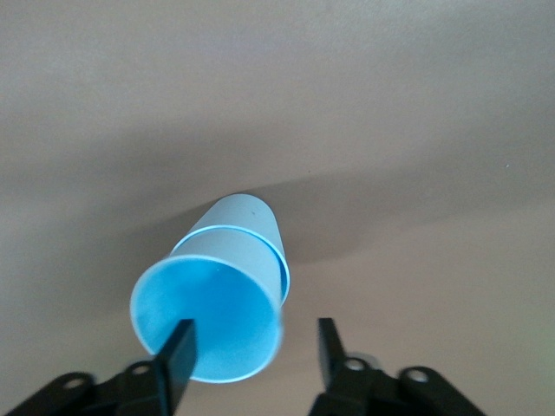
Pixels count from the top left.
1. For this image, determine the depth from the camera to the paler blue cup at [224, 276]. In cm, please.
19.4cm
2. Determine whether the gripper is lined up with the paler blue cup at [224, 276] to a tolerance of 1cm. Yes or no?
No
